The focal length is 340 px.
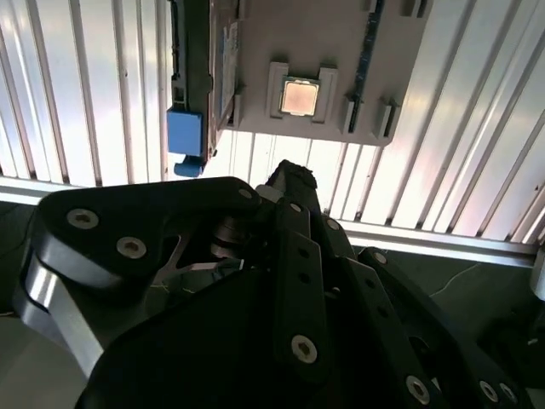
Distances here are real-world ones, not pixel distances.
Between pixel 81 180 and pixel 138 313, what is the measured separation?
0.39 metres

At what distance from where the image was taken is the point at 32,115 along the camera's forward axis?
1.197ft

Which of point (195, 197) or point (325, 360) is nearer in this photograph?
point (325, 360)

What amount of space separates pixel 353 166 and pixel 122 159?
0.27 metres

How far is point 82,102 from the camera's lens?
0.36 meters

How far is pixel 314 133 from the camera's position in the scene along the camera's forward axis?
1.170 ft

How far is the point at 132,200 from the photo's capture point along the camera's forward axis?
0.287ft

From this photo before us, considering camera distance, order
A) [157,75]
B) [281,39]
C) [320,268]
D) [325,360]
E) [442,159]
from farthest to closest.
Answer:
[442,159] > [157,75] > [281,39] > [320,268] > [325,360]

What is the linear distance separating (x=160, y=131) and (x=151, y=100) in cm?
3.4

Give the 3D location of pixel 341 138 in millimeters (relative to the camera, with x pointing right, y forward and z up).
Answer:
(74, 359, 68)

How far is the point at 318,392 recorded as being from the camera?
6.7 centimetres

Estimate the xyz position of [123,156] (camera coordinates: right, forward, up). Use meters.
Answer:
(-0.171, 0.387, 0.053)

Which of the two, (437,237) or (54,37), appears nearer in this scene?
(54,37)

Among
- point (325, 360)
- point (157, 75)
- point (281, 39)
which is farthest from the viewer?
point (157, 75)

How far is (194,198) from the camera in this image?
0.331 ft

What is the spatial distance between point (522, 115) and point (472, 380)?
36.7 centimetres

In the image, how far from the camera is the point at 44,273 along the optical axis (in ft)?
0.24

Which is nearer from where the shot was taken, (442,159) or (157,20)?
(157,20)

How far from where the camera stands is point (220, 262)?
112 mm

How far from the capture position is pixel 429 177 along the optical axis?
390 mm

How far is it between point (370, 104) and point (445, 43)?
0.287 feet

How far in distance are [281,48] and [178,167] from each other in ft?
0.57

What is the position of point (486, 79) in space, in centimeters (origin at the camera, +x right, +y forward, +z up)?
(21.5, 33.3, 12.2)
